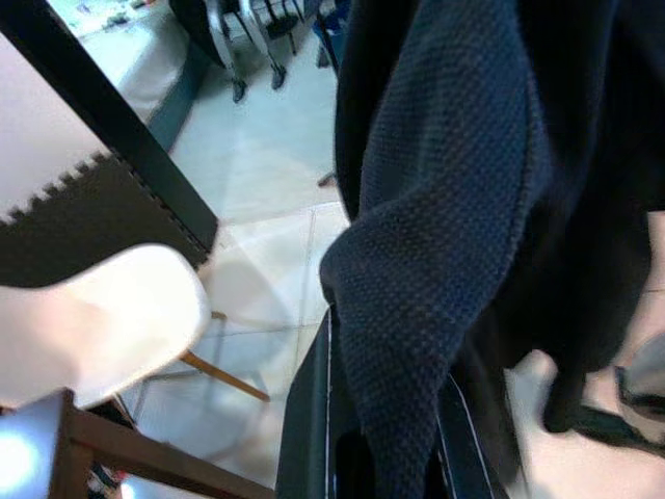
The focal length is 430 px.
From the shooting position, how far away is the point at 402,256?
0.07 meters

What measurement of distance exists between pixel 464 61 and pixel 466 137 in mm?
12

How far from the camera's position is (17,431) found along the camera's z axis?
19.83 inches

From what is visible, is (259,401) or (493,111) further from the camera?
(259,401)

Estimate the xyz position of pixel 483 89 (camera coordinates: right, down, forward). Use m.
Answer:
(0.023, -0.023, 0.062)

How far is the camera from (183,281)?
93.6 cm

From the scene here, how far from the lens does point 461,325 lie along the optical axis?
2.47 inches

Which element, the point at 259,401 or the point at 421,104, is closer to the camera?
the point at 421,104

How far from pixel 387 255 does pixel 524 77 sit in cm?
3.4

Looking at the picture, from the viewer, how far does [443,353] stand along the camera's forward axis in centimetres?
6.1

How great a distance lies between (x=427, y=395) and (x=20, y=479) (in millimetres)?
587

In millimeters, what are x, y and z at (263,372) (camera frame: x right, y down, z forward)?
(-181, 336, 1088)

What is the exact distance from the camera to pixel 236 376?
1100 mm

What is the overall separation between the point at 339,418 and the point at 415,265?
1.02 inches

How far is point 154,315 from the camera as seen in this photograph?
0.90 meters

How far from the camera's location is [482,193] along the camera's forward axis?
2.43 inches

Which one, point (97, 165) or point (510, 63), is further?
point (97, 165)

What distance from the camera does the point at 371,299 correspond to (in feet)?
0.22

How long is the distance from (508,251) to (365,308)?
0.078 ft

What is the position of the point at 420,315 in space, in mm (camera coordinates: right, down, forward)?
(13, 11, 62)
